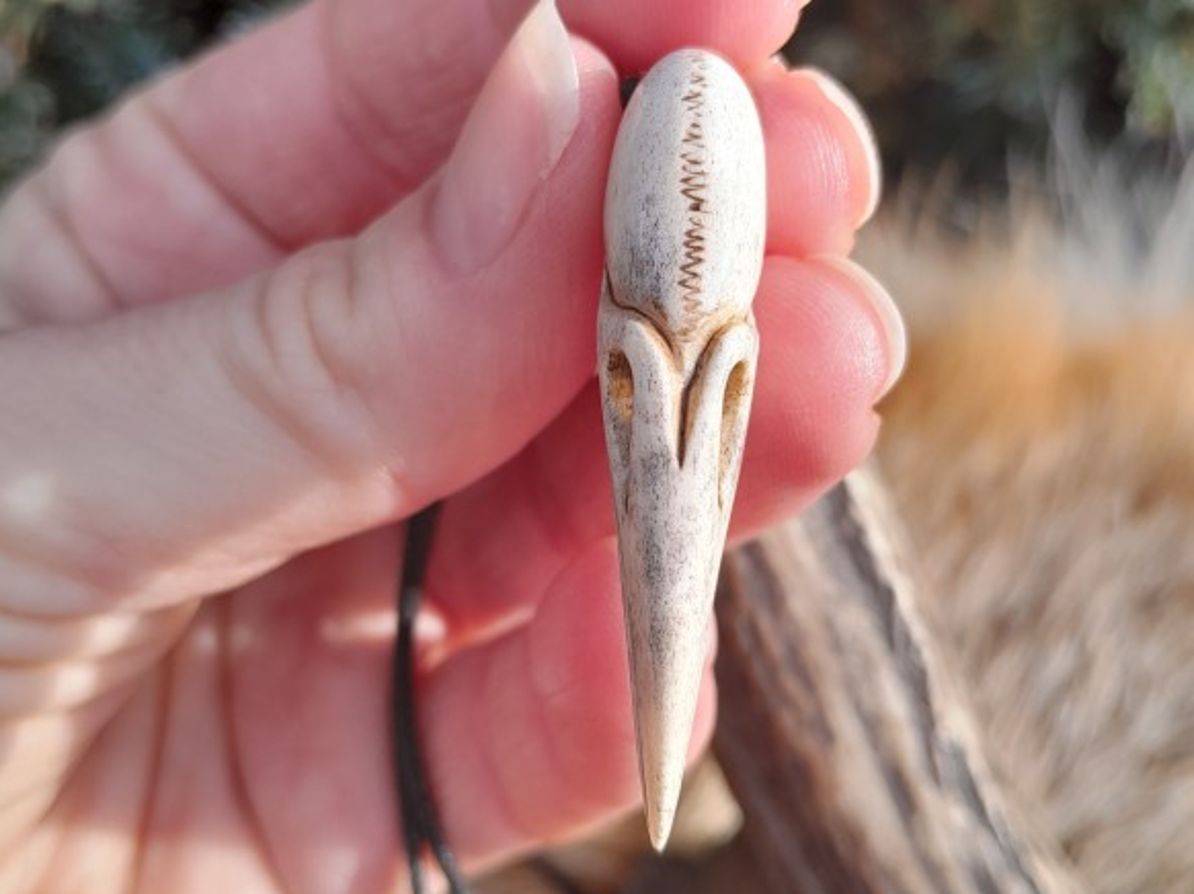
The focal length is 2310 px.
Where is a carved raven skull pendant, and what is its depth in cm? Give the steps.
Position in the image: (678, 376)
Opposite edges: (659, 843), (690, 50)
Apparent span = sqrt((690 - 659)^2 + (843 - 50)^2) = 794 px
True span: about 5.0 cm
Distance = focal length * true span / apparent span = 2310 * 5.0 / 794 = 14.5 cm
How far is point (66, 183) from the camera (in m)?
0.200
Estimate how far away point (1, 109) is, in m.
0.257
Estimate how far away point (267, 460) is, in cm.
15.9
